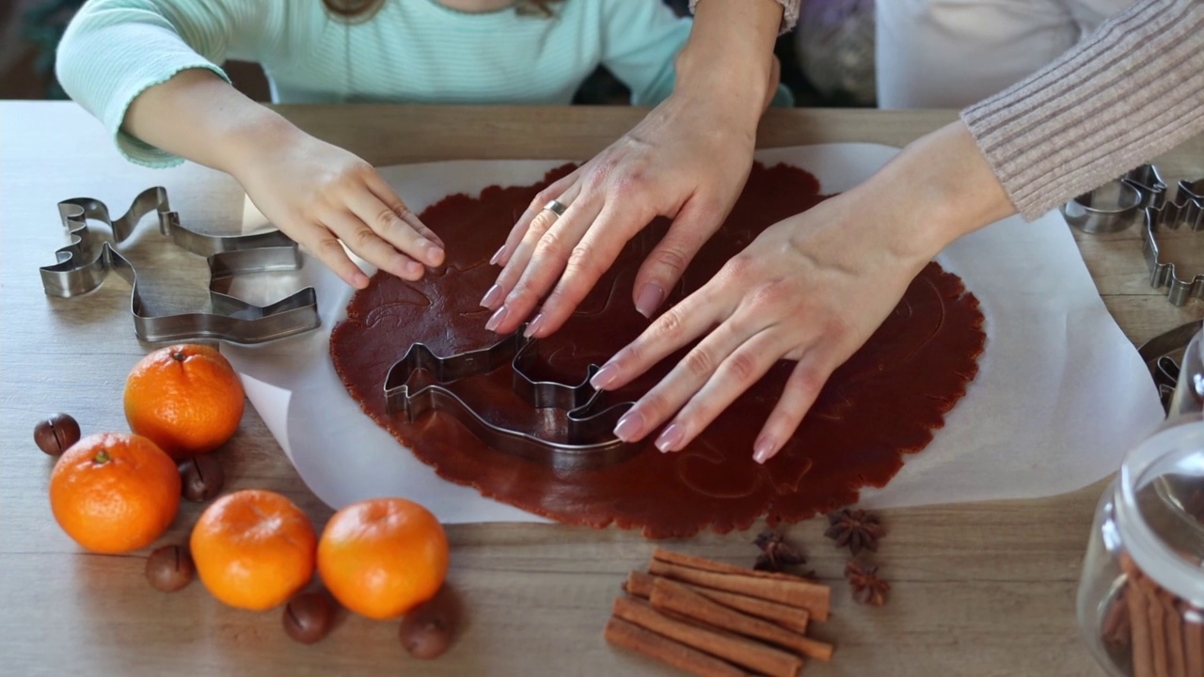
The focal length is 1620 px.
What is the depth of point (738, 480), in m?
0.77
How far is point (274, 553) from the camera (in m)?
0.68
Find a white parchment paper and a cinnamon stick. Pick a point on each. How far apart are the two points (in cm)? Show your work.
White parchment paper: pixel (981, 447), depth ≈ 79.0 cm
Cinnamon stick: pixel (730, 620), depth ≈ 69.3 cm
Offset across the image ≈ 14.7 cm
Depth offset = 79.0 - 69.3 = 9.7 cm
Straight-line distance = √(offset across the image² + depth offset²) = √(14.7² + 9.7²) = 17.6 cm
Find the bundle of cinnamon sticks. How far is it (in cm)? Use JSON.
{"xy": [719, 618], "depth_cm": 69.3}
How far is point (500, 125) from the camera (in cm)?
102.9
